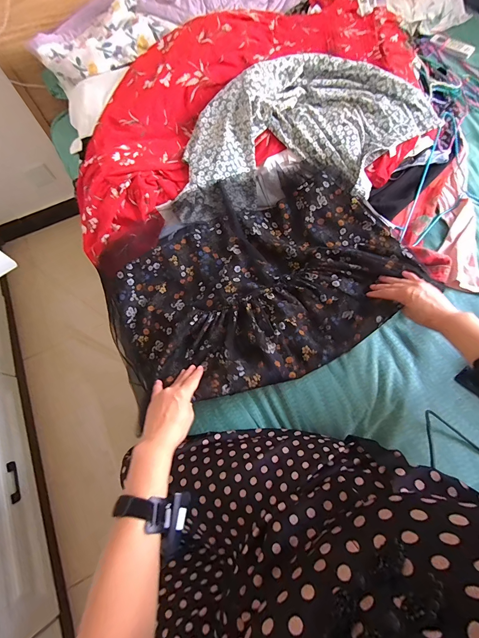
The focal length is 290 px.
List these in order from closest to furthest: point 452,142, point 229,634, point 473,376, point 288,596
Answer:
1. point 288,596
2. point 229,634
3. point 473,376
4. point 452,142

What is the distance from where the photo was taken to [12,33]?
0.796 meters

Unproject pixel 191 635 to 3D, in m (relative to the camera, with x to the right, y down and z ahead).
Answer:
(-0.071, 0.464, 0.434)

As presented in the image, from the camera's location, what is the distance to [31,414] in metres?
1.080

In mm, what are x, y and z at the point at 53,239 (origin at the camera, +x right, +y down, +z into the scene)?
(-1011, -434, 1572)

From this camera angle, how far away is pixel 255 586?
339 millimetres

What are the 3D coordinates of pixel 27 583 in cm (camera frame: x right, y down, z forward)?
(-55.0, 68.8, 77.0)

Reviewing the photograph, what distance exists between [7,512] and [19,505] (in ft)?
0.139

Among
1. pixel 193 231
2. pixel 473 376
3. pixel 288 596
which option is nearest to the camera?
pixel 288 596

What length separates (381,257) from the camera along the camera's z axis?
0.592 m

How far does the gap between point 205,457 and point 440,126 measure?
3.030 feet

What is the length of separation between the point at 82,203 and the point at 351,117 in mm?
674

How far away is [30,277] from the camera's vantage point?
4.675 feet

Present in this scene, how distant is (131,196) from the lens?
0.679 metres

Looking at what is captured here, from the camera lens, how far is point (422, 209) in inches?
26.98

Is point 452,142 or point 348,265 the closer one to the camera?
point 348,265

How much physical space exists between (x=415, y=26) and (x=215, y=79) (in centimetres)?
70.5

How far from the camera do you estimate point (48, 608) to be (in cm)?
79.0

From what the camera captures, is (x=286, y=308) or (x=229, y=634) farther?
(x=286, y=308)

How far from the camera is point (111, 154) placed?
705mm

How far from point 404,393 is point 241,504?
1.142 feet

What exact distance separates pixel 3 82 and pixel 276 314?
1.291 meters

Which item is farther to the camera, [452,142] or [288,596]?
[452,142]
